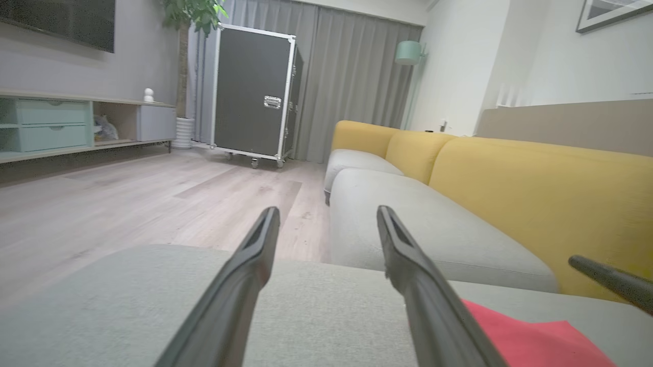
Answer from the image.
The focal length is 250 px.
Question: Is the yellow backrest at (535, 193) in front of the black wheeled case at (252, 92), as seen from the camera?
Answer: yep

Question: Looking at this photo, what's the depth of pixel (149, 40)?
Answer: about 2.43 m

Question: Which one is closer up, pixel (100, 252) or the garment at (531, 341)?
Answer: the garment at (531, 341)

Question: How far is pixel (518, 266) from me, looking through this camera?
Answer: about 0.62 m

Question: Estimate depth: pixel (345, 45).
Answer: about 3.29 m

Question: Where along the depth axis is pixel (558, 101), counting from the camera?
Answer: about 1.39 m

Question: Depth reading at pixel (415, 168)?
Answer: about 1.84 m

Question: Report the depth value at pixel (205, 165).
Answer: about 2.35 m

